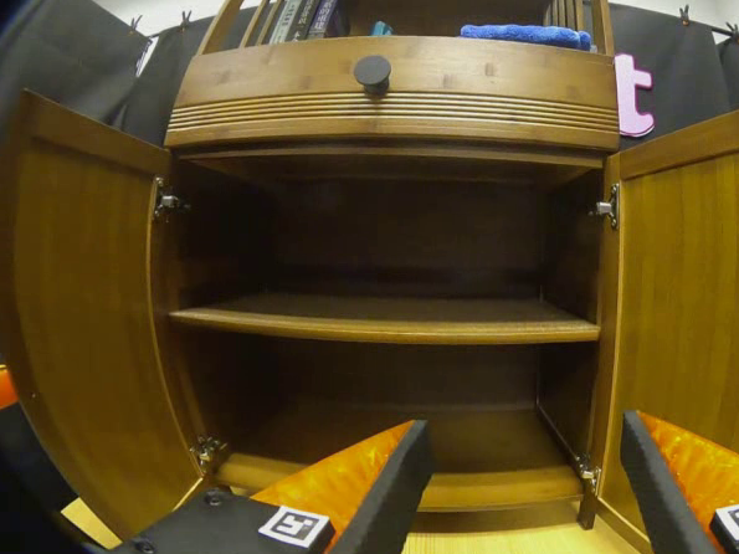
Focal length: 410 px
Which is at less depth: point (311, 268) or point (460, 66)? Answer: point (460, 66)
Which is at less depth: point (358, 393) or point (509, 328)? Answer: point (509, 328)
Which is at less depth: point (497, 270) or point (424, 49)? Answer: point (424, 49)
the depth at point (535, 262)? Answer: 29.6 inches
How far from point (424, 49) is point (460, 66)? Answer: 2.1 inches
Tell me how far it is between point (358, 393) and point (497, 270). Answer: 17.9 inches
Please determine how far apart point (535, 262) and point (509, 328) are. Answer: 14.3 inches
